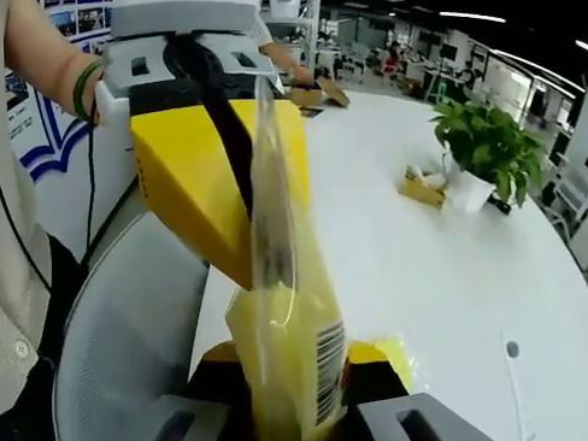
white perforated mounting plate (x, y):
White perforated mounting plate not visible
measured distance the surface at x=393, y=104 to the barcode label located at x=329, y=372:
67.7 inches
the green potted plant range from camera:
17.6 inches
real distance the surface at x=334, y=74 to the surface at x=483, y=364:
228.3 inches
